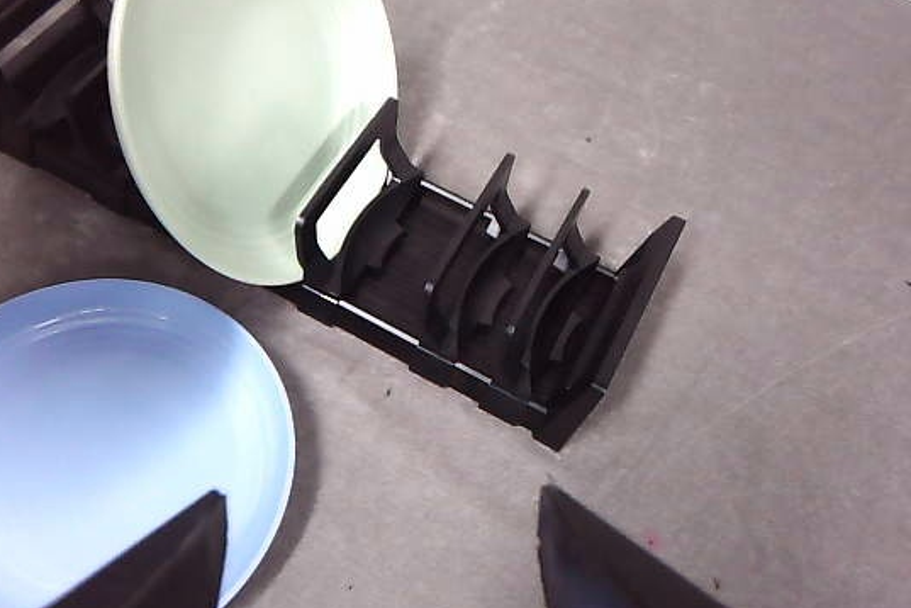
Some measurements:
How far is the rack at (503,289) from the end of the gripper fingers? 33.9 cm
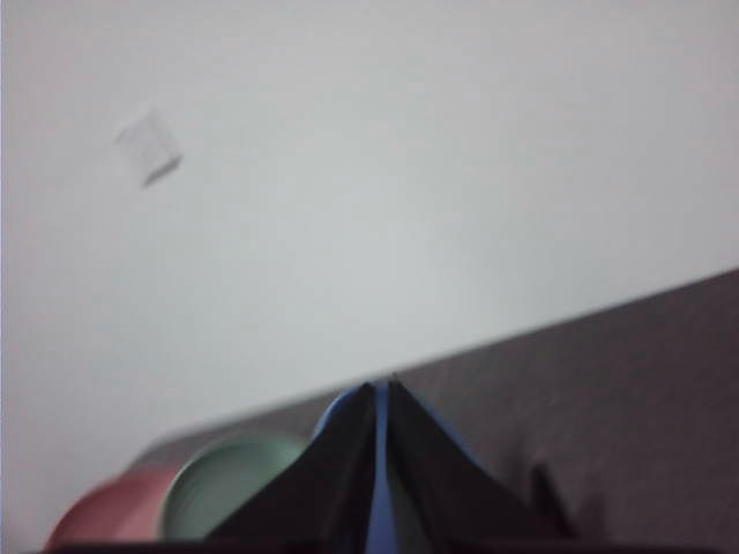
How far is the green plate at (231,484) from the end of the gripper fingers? 39.8 cm
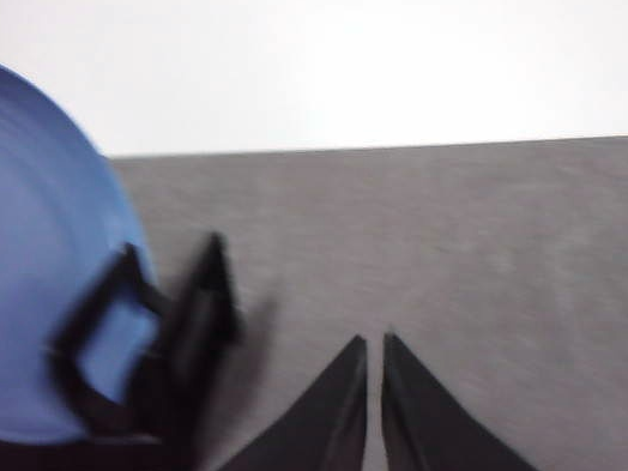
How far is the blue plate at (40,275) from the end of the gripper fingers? 26.4 cm
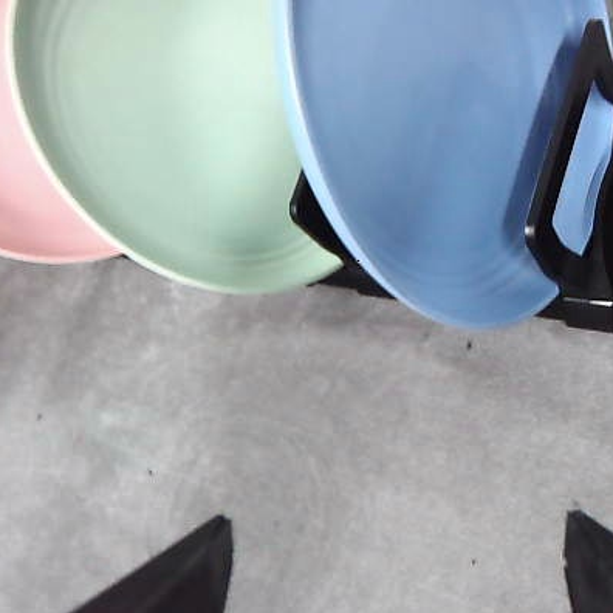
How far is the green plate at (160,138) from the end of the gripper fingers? 29.2 cm
